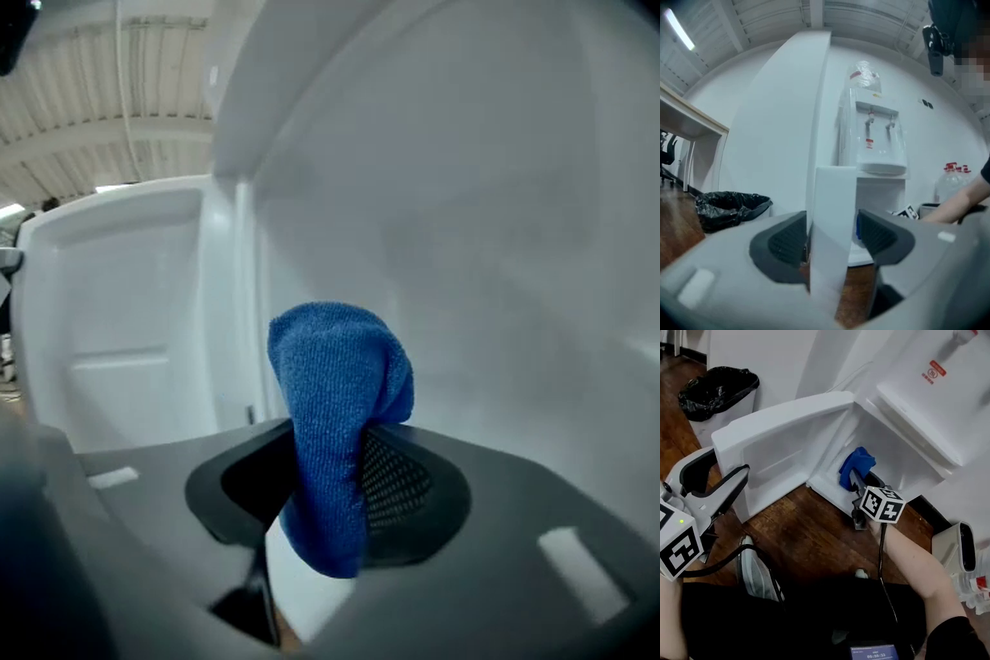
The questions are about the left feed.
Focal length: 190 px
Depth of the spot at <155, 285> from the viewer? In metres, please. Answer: 0.177 metres
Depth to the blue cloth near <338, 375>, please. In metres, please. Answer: 0.081 metres
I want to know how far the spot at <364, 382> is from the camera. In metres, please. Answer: 0.083 metres
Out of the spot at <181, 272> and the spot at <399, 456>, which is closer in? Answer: The spot at <399, 456>
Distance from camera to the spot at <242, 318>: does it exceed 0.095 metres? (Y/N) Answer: Y
